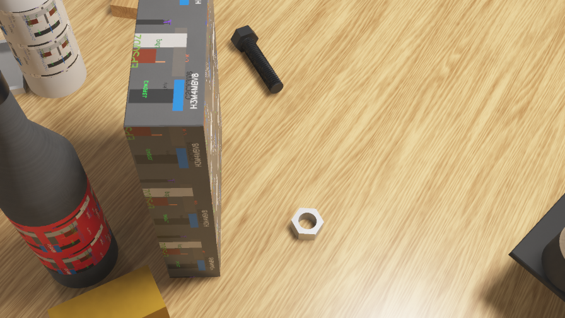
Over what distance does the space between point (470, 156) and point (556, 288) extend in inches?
8.84

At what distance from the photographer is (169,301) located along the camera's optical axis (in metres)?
0.631

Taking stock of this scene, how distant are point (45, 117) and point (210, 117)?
347 mm

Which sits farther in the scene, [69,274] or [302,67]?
[302,67]

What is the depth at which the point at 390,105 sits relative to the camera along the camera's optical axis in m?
0.786

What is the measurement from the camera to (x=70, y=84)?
0.760m

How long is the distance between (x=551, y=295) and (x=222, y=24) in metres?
0.550

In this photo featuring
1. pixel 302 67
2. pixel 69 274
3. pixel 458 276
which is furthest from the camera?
pixel 302 67

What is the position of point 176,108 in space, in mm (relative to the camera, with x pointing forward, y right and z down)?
(416, -74, -36)

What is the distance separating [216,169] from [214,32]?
0.135 m

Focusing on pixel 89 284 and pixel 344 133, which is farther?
pixel 344 133

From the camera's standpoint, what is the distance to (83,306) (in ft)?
1.927

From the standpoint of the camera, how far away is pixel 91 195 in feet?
1.787

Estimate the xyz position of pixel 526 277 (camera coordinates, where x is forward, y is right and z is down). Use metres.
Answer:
(0.665, 0.274, 0.132)

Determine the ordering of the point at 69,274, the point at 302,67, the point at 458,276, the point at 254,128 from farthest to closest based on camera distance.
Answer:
the point at 302,67
the point at 254,128
the point at 458,276
the point at 69,274

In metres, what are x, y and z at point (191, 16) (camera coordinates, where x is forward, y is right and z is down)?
(0.464, -0.071, -0.111)

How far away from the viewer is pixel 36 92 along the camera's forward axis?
2.507 ft

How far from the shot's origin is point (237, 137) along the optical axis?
29.45 inches

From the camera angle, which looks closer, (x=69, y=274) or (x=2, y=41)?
(x=69, y=274)

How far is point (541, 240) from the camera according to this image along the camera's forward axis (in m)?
0.592

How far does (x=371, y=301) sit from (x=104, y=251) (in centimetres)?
28.6

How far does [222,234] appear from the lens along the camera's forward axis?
0.676m

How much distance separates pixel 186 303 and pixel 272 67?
32.6 centimetres
